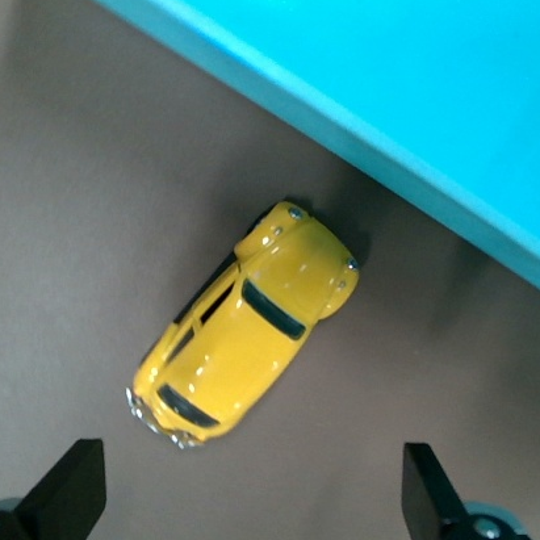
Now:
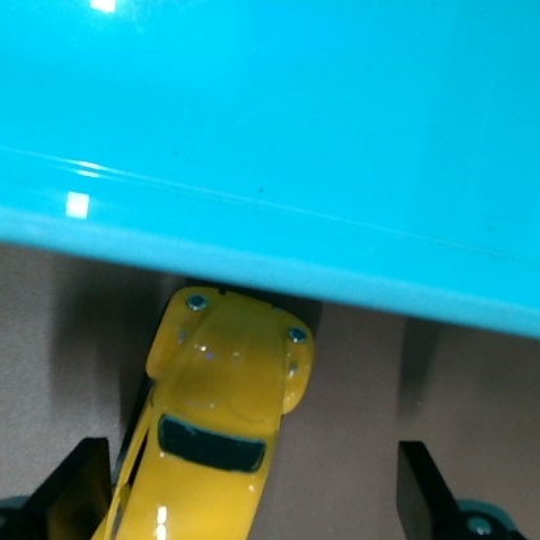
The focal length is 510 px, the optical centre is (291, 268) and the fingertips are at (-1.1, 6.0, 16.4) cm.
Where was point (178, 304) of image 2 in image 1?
[281, 209]
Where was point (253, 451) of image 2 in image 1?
[297, 328]
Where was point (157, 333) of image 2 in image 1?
[256, 225]
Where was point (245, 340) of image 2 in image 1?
[318, 251]
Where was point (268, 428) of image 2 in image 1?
[310, 318]
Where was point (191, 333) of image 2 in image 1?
[286, 231]
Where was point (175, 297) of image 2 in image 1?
[279, 204]
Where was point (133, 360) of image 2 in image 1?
[222, 242]
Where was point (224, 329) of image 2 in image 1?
[308, 238]
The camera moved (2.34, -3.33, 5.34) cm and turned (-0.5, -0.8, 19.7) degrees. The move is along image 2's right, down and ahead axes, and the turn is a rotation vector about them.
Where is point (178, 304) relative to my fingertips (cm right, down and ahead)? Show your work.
In image 1: (281, 209)
Lens distortion: small
Without the rotation = (281, 209) rotated by (0.5, 0.8, -19.7) degrees = (268, 210)
Parallax in y = 210 − 304 = -94 px
Pixels from centre = 210 − 268 = -58 px
Depth = (focal length × move down − pixels from centre × move ahead) / parallax = (510 × (-3.33) − (-58) × 5.34) / (-94) = (-1698.3 − (-309.72)) / (-94) = -1388.58 / (-94) = 14.8 cm
Right of the camera = (x − centre x) × depth / focal length = (178 − 291) × 14.8 / 510 = -3.3 cm
Down from the camera = (y − centre y) × depth / focal length = (304 − 268) × 14.8 / 510 = 1.0 cm
From the fingertips = (right, down, depth) − fingertips = (-3.3, 1.0, 14.8) − (-1.1, 6.0, 16.4) = (-2.2, -5.0, -1.6) cm
Between the fingers? no
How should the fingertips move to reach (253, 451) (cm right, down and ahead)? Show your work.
In image 1: (297, 328)
Lens distortion: small
Without the rotation = (297, 328) rotated by (0.5, 0.8, -19.7) degrees = (323, 317)
Parallax in y = 317 − 451 = -134 px
Pixels from centre = 317 − 268 = 49 px
Depth = (focal length × move down − pixels from centre × move ahead) / parallax = (510 × (-3.33) − 49 × 5.34) / (-134) = (-1698.3 − 261.66) / (-134) = -1959.96 / (-134) = 14.6 cm
Right of the camera = (x − centre x) × depth / focal length = (253 − 291) × 14.6 / 510 = -1.1 cm
Down from the camera = (y − centre y) × depth / focal length = (451 − 268) × 14.6 / 510 = 5.2 cm
From the fingertips = (right, down, depth) − fingertips = (-1.1, 5.2, 14.6) − (-1.1, 6.0, 16.4) = (0.0, -0.8, -1.8) cm
Between the fingers? yes
